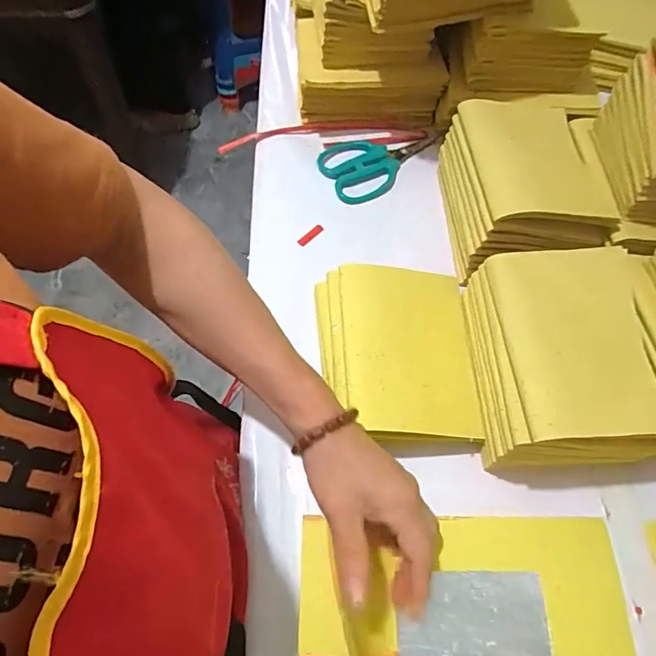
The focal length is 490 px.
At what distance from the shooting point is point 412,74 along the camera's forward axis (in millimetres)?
553

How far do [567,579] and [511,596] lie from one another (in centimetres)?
4.3

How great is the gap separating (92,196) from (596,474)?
1.386 ft

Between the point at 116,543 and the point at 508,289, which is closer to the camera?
the point at 116,543

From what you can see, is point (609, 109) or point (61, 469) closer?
point (61, 469)

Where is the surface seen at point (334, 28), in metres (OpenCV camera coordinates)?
(0.007, -0.315, 0.516)

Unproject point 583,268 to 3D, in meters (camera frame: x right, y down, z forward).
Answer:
(0.211, -0.049, 0.406)

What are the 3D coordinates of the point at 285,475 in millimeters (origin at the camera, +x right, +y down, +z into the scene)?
(-36, 123, 411)

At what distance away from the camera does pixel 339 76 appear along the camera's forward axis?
545mm

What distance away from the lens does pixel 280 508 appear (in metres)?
0.40

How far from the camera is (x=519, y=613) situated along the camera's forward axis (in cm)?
35.0

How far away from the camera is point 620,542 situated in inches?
15.42

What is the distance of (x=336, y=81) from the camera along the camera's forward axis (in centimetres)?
54.7

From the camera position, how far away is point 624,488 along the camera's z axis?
40.7 centimetres

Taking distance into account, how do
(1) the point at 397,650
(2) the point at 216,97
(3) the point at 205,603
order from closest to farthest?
(3) the point at 205,603 < (1) the point at 397,650 < (2) the point at 216,97

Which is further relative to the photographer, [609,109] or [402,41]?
[402,41]

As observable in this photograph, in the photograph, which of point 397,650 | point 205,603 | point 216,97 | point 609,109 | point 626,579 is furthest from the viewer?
point 216,97

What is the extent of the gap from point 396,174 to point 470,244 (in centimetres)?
16.1

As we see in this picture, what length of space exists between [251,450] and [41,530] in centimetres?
26.4

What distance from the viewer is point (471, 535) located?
0.37 meters

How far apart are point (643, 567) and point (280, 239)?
533mm

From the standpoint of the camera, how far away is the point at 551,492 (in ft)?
1.33

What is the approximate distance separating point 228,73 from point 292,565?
6.370 feet
